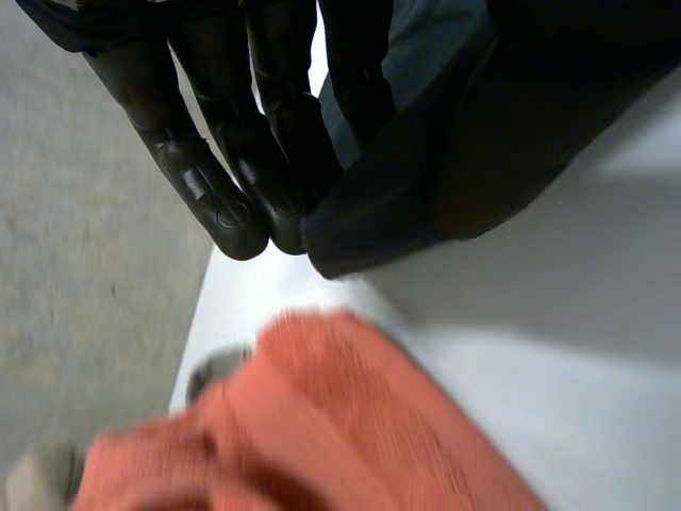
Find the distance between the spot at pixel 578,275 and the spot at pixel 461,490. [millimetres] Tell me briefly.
Going straight from the spot at pixel 578,275 to the spot at pixel 461,490 covers 80 mm.
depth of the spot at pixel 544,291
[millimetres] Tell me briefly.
The z-distance from the camera to the spot at pixel 544,291 is 144 mm.
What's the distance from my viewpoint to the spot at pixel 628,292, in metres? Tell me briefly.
The spot at pixel 628,292 lies at roughly 0.124 m from the camera.
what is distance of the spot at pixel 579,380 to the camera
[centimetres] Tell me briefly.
The spot at pixel 579,380 sits 12.6 cm from the camera.
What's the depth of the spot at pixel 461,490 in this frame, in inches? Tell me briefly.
The distance between the lens and the spot at pixel 461,490 is 5.2 in.
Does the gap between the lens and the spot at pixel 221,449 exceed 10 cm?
Yes.
